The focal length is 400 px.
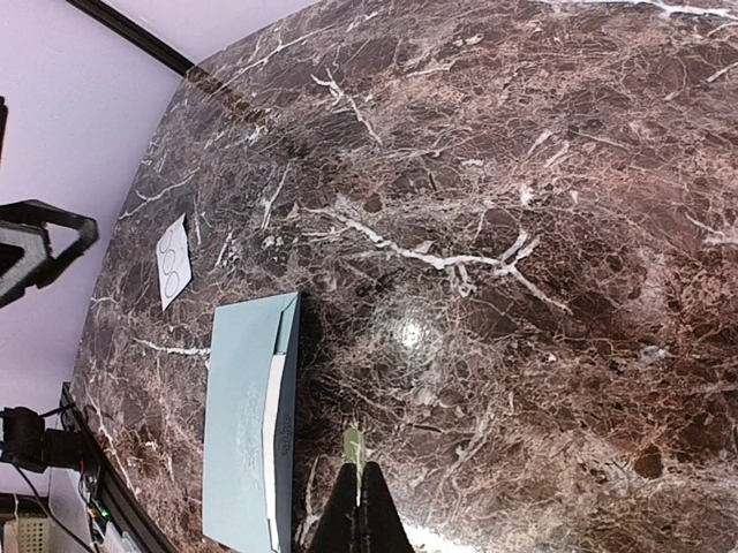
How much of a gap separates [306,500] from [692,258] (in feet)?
0.94

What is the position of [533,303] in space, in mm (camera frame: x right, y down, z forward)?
(97, 15, 205)

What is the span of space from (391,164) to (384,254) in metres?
0.07

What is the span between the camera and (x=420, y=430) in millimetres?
220

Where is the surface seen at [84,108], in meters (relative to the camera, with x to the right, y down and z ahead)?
(-0.536, -0.331, 0.599)

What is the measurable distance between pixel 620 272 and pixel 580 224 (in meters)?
0.04

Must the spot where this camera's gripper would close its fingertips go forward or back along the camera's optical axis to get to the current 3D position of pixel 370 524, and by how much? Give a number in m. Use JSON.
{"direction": "back", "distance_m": 0.028}

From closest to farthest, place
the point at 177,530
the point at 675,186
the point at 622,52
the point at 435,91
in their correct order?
the point at 675,186
the point at 622,52
the point at 435,91
the point at 177,530

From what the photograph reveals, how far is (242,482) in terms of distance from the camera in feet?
0.91

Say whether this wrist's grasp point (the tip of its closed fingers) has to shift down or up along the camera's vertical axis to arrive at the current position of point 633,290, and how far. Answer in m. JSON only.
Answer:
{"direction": "up", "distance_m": 0.045}

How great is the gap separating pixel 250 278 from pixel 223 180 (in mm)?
159

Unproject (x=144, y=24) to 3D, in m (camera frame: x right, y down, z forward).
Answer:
(-0.442, -0.524, 0.621)

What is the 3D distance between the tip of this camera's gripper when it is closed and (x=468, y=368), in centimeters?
13.7

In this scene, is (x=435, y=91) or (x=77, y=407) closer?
(x=435, y=91)

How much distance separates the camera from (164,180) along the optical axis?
1.839ft

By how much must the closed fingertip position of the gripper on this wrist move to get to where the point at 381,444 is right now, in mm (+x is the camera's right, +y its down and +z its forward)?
(14, 52, 137)

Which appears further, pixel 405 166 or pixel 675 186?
pixel 405 166

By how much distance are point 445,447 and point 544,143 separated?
0.649 feet

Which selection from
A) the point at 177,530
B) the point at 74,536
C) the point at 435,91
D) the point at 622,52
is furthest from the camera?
the point at 74,536

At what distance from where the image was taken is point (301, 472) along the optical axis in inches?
10.10

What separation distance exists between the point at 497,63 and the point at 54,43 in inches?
31.32

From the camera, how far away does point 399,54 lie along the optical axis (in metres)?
0.33

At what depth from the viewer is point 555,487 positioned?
0.17m

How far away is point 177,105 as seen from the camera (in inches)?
26.01

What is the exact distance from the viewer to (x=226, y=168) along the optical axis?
0.44m

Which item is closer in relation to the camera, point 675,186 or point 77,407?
point 675,186

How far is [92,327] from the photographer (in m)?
0.58
